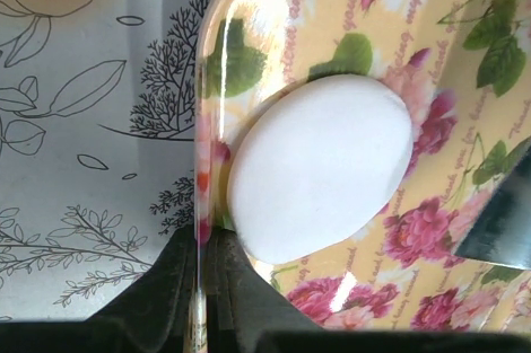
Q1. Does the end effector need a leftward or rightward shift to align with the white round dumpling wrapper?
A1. Right

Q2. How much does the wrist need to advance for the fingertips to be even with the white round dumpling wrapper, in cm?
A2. 1.3 centimeters

